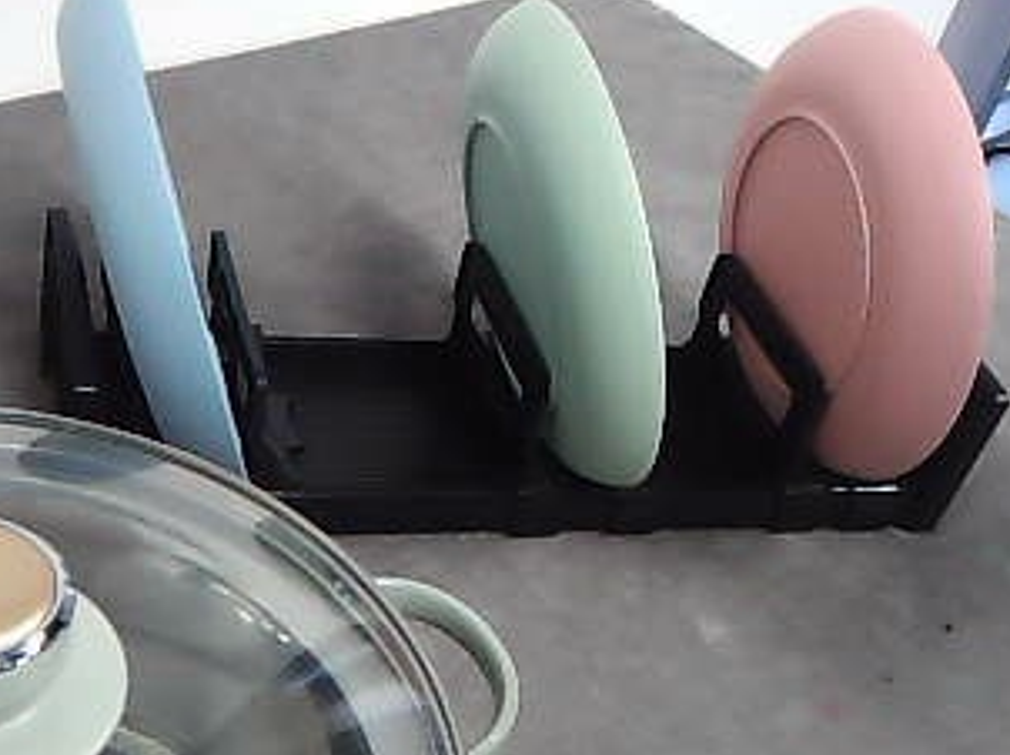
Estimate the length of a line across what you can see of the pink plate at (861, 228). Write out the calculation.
Actual size ≈ 19.3 cm
Edge pixels: (856, 11), (856, 476)
Size in pixels = 476 − 11 = 465 px
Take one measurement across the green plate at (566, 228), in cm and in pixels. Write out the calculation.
Actual size ≈ 19.6 cm
Edge pixels: (499, 17), (633, 486)
Size in pixels = √((633 − 499)² + (486 − 17)²) = 488 px
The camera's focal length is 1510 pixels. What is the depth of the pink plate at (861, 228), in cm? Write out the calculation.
Depth = focal length × actual size ÷ size in pixels = 1510 × 19.3 ÷ 465 = 62.7 cm
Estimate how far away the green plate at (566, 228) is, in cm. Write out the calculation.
Depth = focal length × actual size ÷ size in pixels = 1510 × 19.6 ÷ 488 = 60.6 cm
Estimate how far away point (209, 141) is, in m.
0.87
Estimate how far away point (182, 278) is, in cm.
50.8
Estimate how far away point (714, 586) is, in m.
0.66
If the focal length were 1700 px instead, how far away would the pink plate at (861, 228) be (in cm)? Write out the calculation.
Depth = focal length × actual size ÷ size in pixels = 1700 × 19.3 ÷ 465 = 70.6 cm
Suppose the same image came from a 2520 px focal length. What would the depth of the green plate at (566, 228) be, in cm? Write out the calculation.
Depth = focal length × actual size ÷ size in pixels = 2520 × 19.6 ÷ 488 = 101.2 cm
